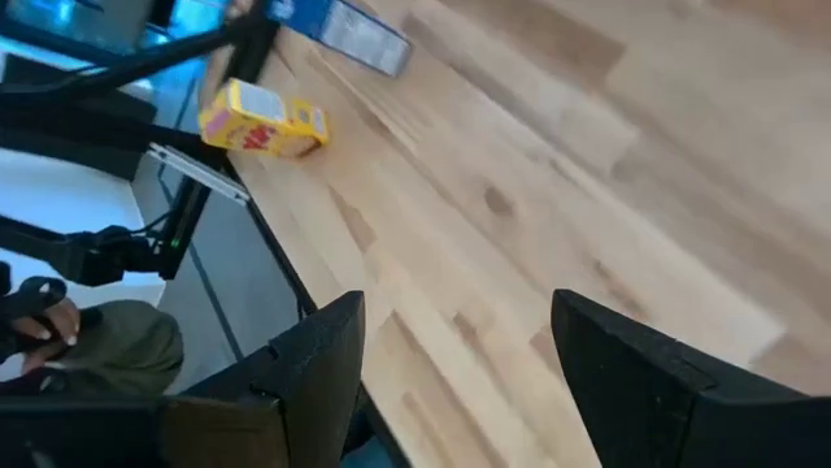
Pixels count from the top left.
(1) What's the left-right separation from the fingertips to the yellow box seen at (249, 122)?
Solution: 197 millimeters left
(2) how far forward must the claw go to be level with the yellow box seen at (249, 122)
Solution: 366 millimeters
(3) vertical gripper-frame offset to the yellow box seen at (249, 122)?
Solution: 9 millimeters up
